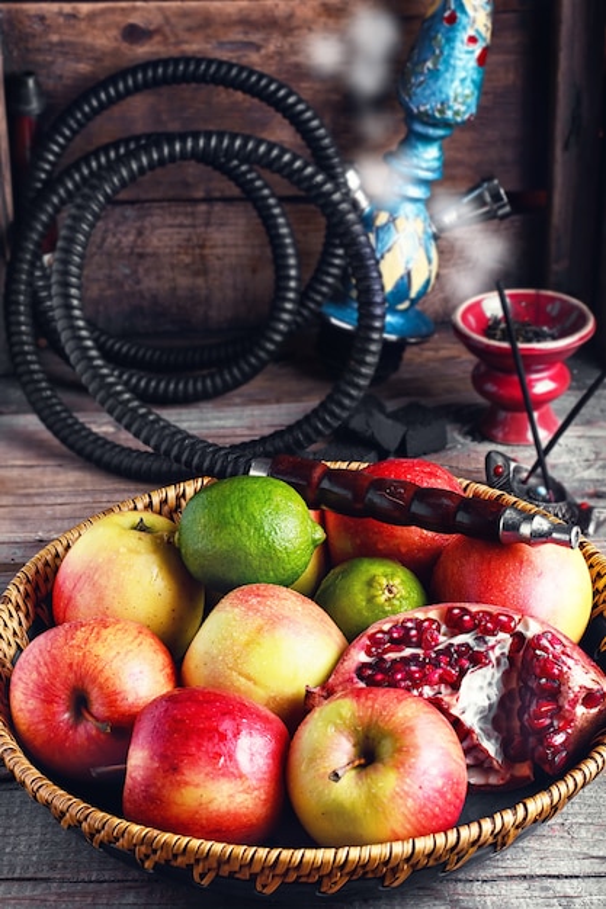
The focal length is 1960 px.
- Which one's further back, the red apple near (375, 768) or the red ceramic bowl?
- the red ceramic bowl
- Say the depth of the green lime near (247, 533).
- 86.2 cm
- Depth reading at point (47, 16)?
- 130.5 cm
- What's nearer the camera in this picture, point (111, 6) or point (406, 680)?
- point (406, 680)
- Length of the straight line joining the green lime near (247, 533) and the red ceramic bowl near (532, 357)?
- 38.1 cm
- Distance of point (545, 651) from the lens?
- 81.4 cm
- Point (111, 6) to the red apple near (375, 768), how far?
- 70.9 cm
